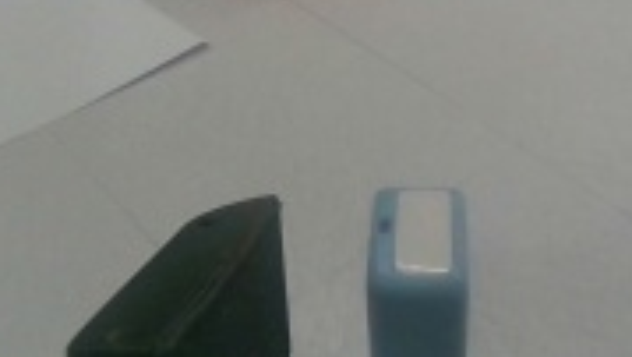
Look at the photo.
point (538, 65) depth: 23.7 cm
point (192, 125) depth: 23.5 cm
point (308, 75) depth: 24.6 cm
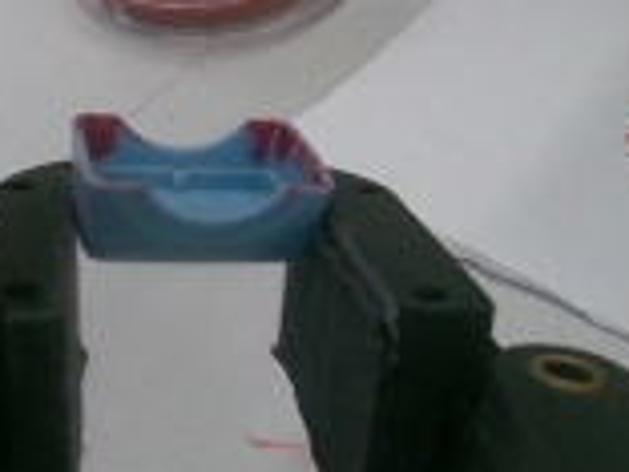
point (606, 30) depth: 23.1 cm
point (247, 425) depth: 15.8 cm
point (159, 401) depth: 16.1 cm
